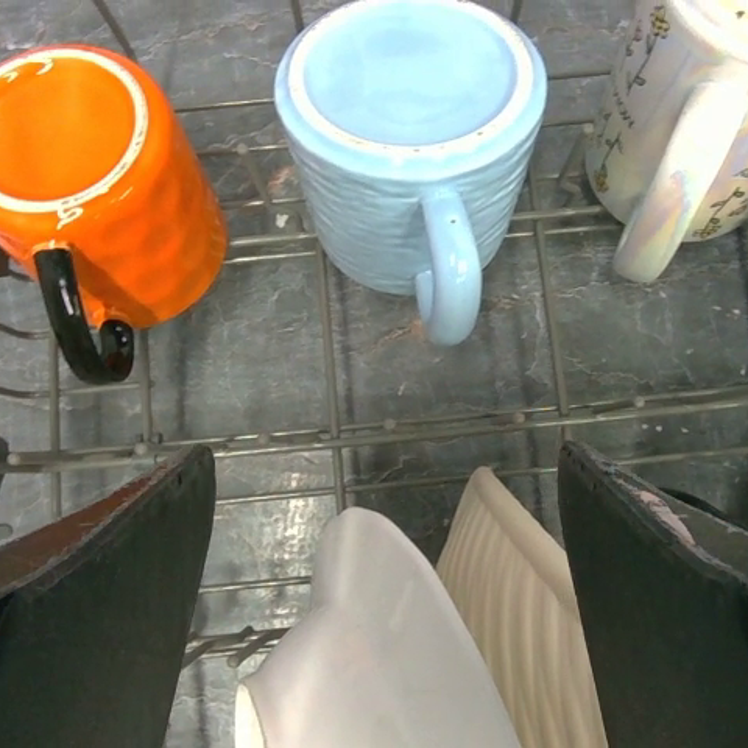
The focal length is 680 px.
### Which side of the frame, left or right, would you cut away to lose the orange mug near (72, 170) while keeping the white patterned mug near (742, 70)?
left

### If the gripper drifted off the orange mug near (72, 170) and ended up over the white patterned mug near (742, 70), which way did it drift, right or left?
right

